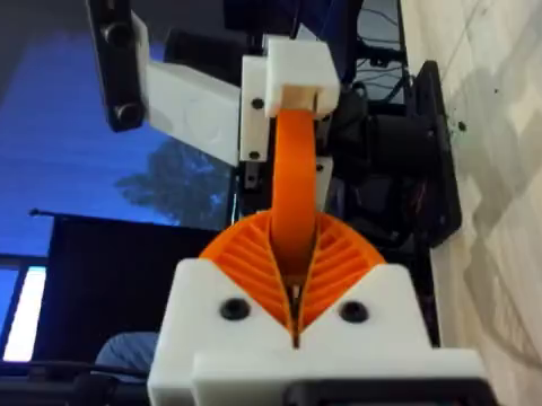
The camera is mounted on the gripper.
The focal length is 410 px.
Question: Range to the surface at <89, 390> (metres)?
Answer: 0.327

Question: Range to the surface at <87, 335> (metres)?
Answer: 1.346

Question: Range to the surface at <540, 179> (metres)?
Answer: 0.266

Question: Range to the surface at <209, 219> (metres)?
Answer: 2.465

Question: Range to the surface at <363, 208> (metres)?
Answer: 1.619

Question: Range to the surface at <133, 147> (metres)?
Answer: 2.566

